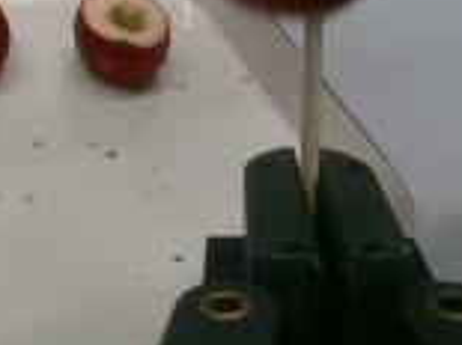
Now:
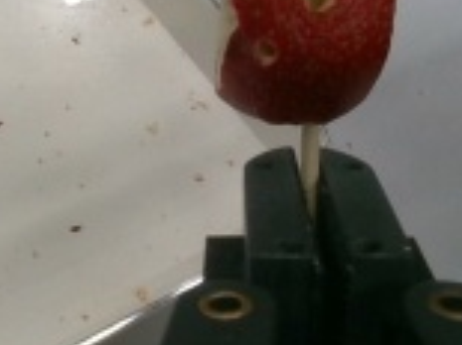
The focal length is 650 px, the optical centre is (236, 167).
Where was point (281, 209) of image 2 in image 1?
on the gripper
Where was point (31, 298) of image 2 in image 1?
[135, 317]
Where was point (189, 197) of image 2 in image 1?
hidden
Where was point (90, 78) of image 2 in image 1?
[195, 124]
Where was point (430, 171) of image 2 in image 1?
out of view
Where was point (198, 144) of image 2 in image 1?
hidden
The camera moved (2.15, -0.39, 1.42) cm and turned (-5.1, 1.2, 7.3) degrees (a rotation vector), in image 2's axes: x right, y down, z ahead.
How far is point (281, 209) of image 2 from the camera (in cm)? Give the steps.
Same point in image 1: it moves with the camera, so can't triangulate
Depth: about 8.8 cm
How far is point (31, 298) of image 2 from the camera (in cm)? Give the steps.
Same point in image 1: (135, 317)
Lens distortion: small
With the camera's turn undone = (135, 317) rotated by (5.1, -1.2, -7.3) degrees = (139, 270)
Parallax in x = 139 - 31 = 108 px
Pixels from centre = 139 - 236 = -97 px
Depth = (focal length * move right - pixels from centre * move ahead) / parallax = (650 * 2.15 - (-97) * 1.42) / 108 = (1397.5 - (-137.74)) / 108 = 1535.24 / 108 = 14.2 cm
